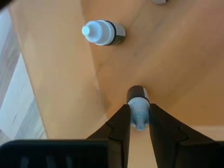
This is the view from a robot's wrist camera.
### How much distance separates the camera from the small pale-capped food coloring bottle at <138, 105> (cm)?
about 10.5 cm

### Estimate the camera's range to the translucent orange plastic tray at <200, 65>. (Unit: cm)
about 11.8 cm

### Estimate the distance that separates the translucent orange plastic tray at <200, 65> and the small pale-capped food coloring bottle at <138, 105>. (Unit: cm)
about 6.4 cm

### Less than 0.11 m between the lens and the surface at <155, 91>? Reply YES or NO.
NO

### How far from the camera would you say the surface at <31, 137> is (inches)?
about 9.8 in

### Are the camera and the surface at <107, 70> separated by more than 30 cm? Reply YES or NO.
NO

